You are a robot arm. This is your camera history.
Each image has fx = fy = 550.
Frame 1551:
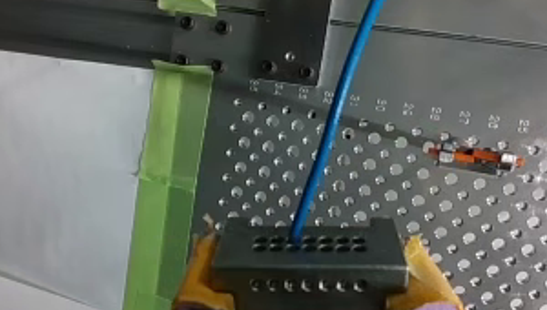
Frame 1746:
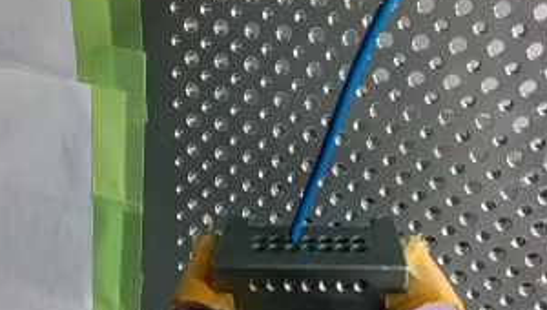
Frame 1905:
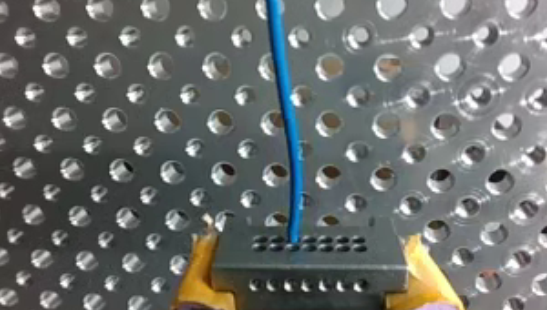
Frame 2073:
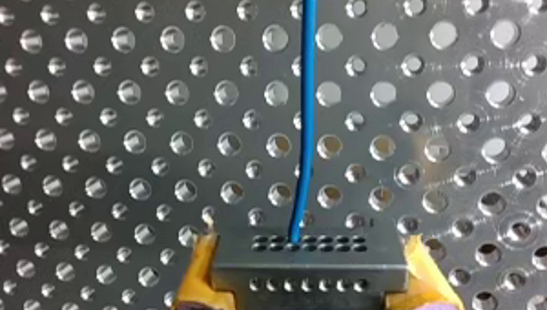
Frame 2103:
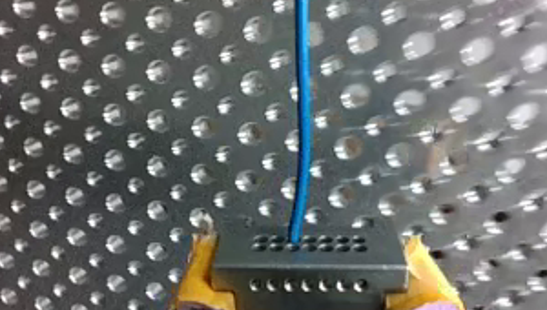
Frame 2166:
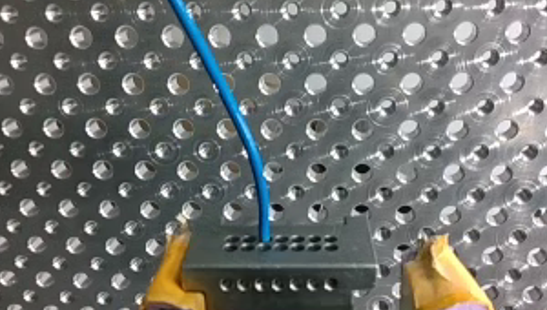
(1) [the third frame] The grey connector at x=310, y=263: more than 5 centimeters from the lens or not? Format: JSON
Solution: {"answer": true}
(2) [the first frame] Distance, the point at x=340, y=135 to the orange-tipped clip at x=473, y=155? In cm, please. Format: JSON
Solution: {"answer_cm": 18.1}
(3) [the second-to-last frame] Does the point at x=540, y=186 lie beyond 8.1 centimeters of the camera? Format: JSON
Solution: {"answer": true}
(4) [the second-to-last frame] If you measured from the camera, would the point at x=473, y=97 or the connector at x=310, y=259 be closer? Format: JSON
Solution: {"answer": "connector at x=310, y=259"}
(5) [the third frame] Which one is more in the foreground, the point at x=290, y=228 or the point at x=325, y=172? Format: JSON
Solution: {"answer": "point at x=290, y=228"}
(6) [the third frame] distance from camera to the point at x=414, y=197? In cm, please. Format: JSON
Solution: {"answer_cm": 19.9}
